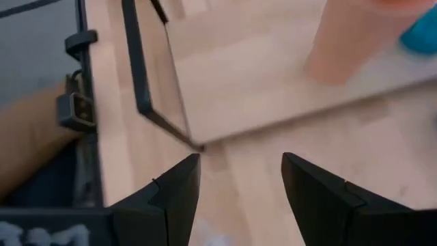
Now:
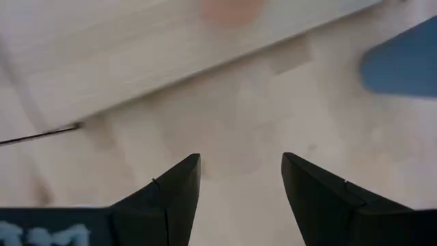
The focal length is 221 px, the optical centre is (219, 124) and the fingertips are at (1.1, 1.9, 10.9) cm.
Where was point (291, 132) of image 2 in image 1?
[379, 173]
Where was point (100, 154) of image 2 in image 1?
[214, 177]
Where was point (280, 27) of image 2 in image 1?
[366, 86]
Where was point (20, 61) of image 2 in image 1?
[187, 98]
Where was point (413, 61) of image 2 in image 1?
out of view
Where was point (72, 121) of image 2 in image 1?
[201, 142]
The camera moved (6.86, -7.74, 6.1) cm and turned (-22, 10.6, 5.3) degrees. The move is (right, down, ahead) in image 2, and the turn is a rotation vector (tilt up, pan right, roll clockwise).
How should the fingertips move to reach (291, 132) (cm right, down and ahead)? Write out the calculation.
Same point in image 1: (379, 173)
Lens distortion: small
Without the rotation = (379, 173) rotated by (22, -10.6, -5.3) degrees = (323, 75)
Shift in y = 75 − 132 = -57 px
Pixels from centre = 75 − 124 = -49 px
Depth = (focal length × move down − pixels from centre × move ahead) / shift = (221 × (-7.74) − (-49) × 6.1) / (-57) = (-1710.54 − (-298.9)) / (-57) = -1411.64 / (-57) = 24.8 cm
Right of the camera ≈ 8.2 cm
Down from the camera ≈ 0.9 cm
Offset = (right, down, depth) − fingertips = (8.2, 0.9, 24.8) − (1.1, 1.9, 10.9) = (7.1, -1.0, 13.9) cm
Between the fingers? no
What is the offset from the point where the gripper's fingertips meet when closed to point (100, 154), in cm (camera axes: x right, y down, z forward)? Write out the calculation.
Same point in image 1: (214, 177)
Lens distortion: small
Without the rotation = (214, 177) rotated by (22, -10.6, -5.3) degrees = (173, 93)
Shift in x = 173 − 100 = 73 px
Pixels from centre = 173 − 219 = -46 px
Depth = (focal length × move right − pixels from centre × move ahead) / shift = (221 × 6.86 − (-46) × 6.1) / 73 = (1516.06 − (-280.6)) / 73 = 1796.66 / 73 = 24.6 cm
Right of the camera = (x − centre x) × depth / focal length = (100 − 219) × 24.6 / 221 = -13.2 cm
Down from the camera = (y − centre y) × depth / focal length = (154 − 124) × 24.6 / 221 = 3.3 cm
Offset = (right, down, depth) − fingertips = (-13.2, 3.3, 24.6) − (1.1, 1.9, 10.9) = (-14.3, 1.4, 13.7) cm
Between the fingers? no
